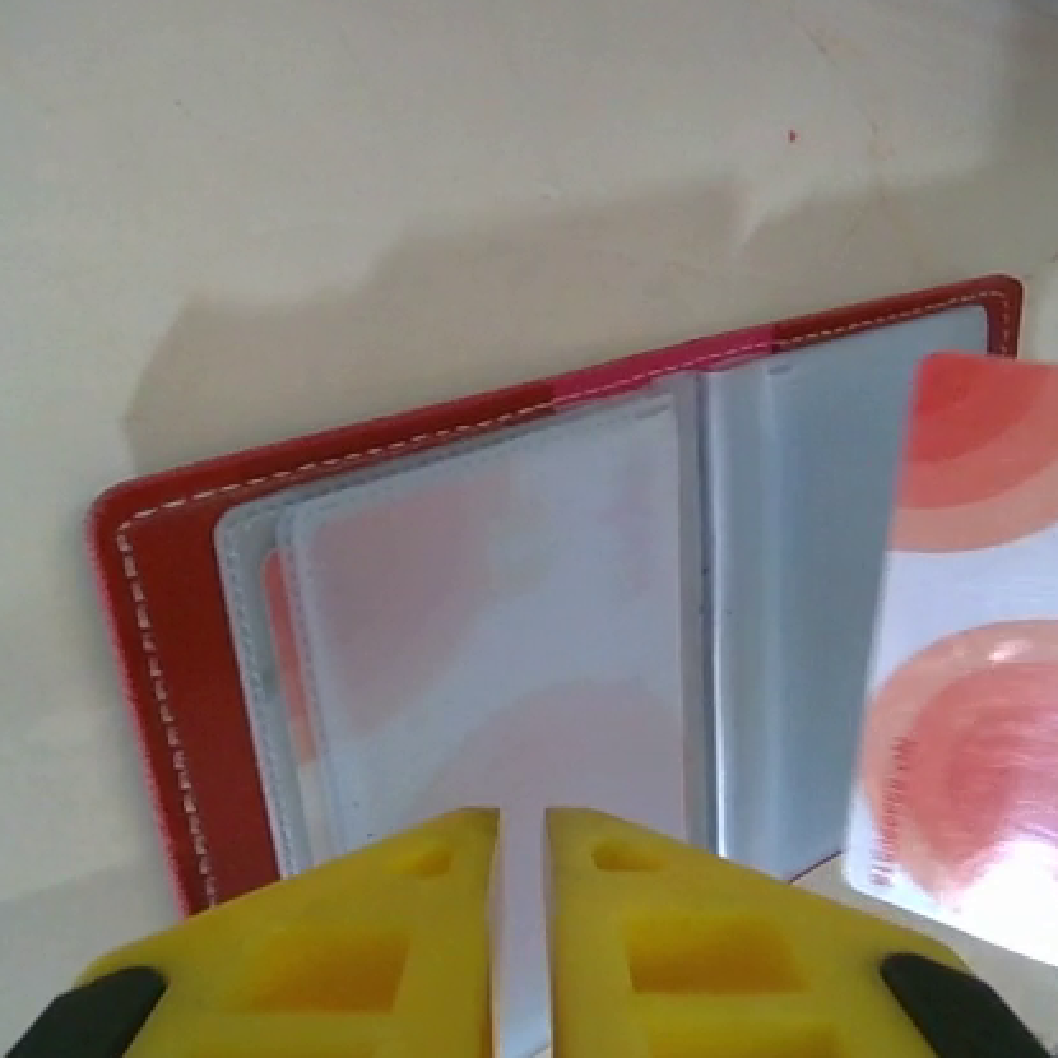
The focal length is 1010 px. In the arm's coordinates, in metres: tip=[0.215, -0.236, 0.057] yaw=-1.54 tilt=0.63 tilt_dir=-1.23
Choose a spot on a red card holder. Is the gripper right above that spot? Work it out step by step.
Red card holder: at (174, 641)
Going straight down, the gripper lands at: (360, 717)
Error right in the image ≈ -0.020 m
Error up in the image ≈ 0.014 m
Image right, in the arm's axes = (cos(yaw), sin(yaw)) = (cos(-1.54), sin(-1.54)) = (0.031, -1.000)
Image up, in the arm's axes = (-sin(yaw), cos(yaw)) = (1.000, 0.031)
Move = error right · image right + error up · image up = -0.020 · (0.031, -1.000) + 0.014 · (1.000, 0.031) = (0.013, 0.020) m
Goal = tip + move = (0.215, -0.236) + (0.013, 0.020) = (0.228, -0.216) m
Length of the move = √(0.013² + 0.020²) = 0.024 m
Lined up (within 0.02 m)? 0.024 ≥ 0.02, so no
